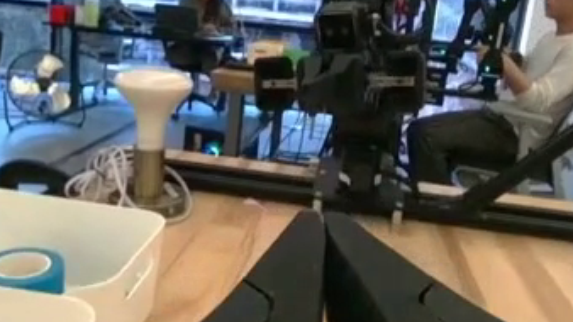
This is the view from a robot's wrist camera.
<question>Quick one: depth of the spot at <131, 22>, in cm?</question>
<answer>407.2 centimetres.</answer>
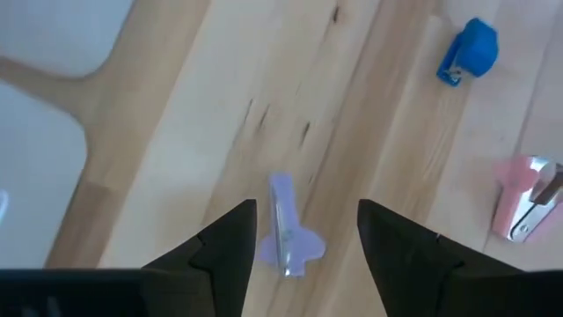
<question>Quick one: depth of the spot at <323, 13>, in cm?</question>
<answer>17.7 centimetres.</answer>
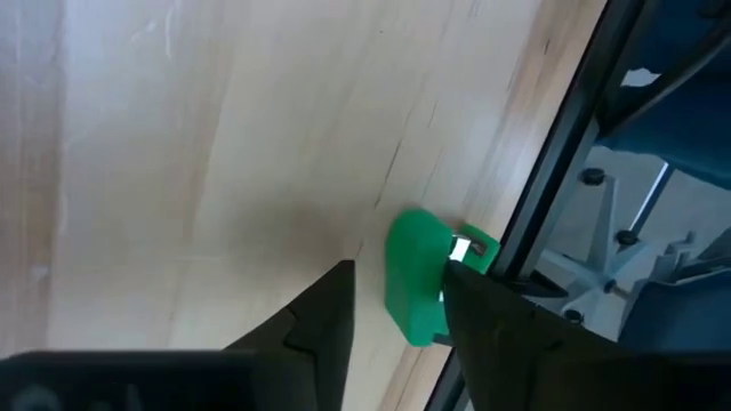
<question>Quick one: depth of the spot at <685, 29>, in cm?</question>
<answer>11.2 centimetres.</answer>
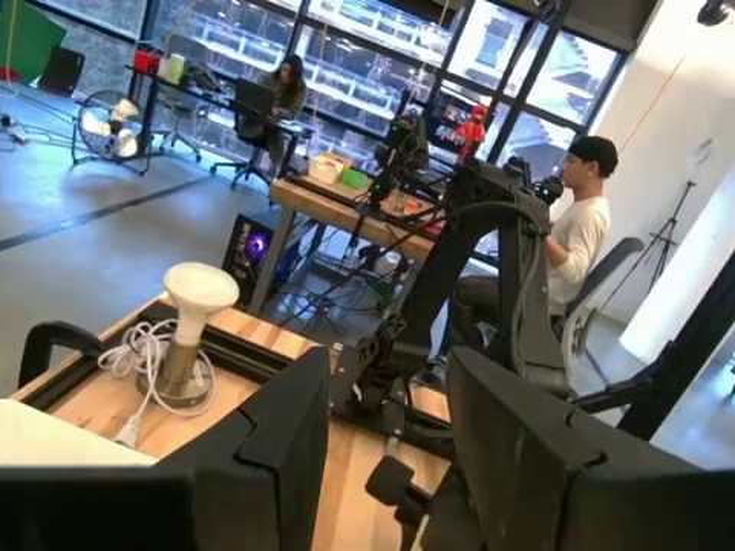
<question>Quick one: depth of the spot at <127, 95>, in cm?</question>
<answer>394.3 centimetres.</answer>
